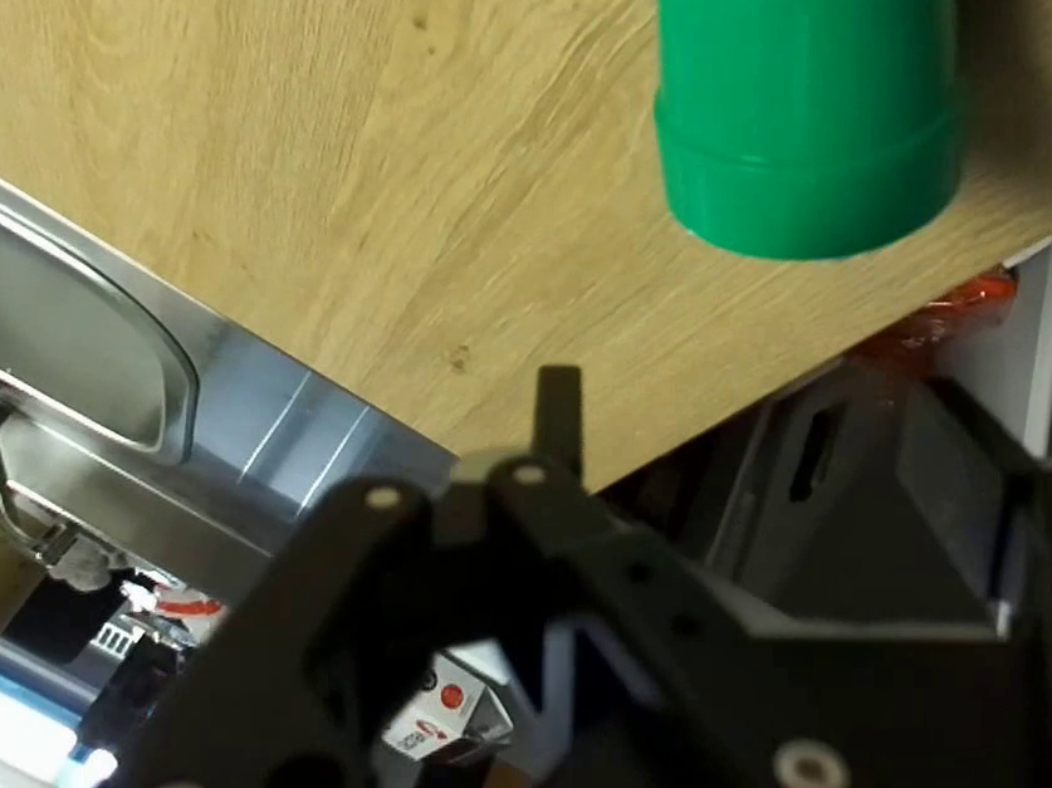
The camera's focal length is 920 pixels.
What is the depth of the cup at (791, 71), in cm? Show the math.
Physical size ≈ 6.5 cm
Endpoints: (660, 72), (955, 70)
Size in the image = √((955 - 660)² + (72 - 70)²) = 295 px
Depth = focal length × physical size / size in the image = 920 × 6.5 / 295 = 20.3 cm
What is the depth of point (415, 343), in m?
0.497
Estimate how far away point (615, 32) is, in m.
0.286
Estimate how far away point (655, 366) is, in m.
0.427
